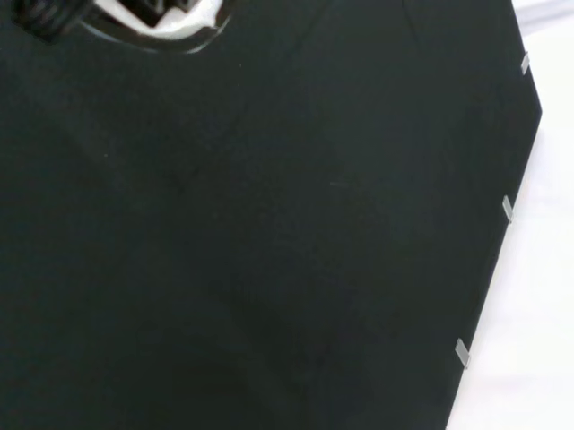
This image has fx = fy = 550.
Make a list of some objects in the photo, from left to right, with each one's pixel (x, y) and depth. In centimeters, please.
1. metal clip: [461, 349]; 71.6 cm
2. metal clip: [507, 206]; 85.9 cm

